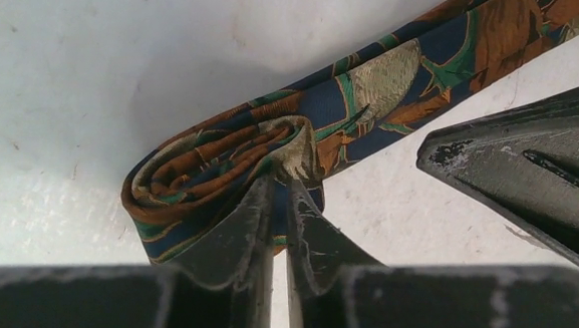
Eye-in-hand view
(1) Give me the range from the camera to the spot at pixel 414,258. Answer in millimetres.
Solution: Approximately 263 millimetres.
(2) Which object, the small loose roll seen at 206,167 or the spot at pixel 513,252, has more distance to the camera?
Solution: The spot at pixel 513,252, by depth.
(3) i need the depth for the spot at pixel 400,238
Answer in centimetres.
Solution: Estimated at 25.0 centimetres.
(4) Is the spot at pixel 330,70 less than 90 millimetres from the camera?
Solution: No
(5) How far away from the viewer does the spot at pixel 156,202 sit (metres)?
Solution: About 0.137 metres.
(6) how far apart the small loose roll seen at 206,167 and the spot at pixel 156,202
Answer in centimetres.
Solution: Looks like 2.2 centimetres.
